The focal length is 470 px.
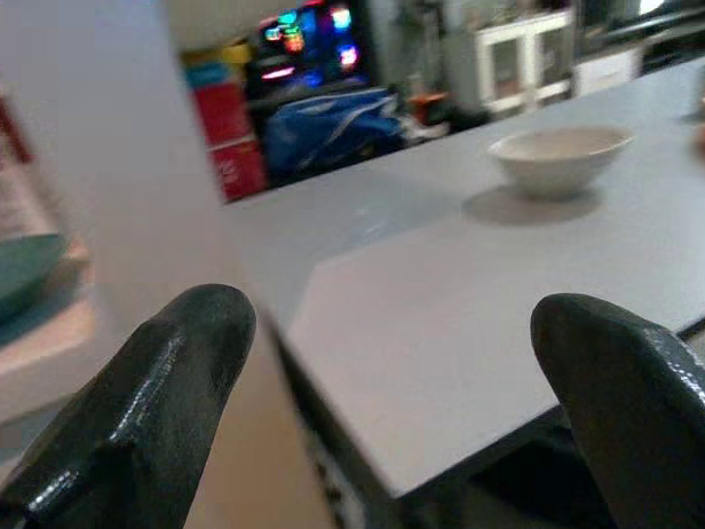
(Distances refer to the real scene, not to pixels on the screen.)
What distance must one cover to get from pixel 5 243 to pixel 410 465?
0.431 m

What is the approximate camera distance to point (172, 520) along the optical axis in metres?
0.071

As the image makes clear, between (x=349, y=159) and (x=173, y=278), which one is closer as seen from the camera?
(x=173, y=278)

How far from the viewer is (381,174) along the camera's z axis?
0.829 metres

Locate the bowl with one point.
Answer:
(557,156)

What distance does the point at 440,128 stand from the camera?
103.7cm

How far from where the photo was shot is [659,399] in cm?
6.4

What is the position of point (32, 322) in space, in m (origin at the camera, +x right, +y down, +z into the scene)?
(-0.231, 0.042, 0.338)

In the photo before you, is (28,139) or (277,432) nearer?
(28,139)

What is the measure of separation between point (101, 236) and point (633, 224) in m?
0.462

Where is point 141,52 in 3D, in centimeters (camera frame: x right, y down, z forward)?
(-11.6, -11.7, 25.8)

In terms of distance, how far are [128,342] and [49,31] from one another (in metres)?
0.244

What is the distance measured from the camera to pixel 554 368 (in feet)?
0.315

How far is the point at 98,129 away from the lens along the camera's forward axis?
0.262 metres

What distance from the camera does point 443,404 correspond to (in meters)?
0.296

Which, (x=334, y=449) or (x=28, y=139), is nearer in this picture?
(x=28, y=139)

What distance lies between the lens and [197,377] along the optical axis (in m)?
0.076

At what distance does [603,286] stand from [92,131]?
37.7 cm
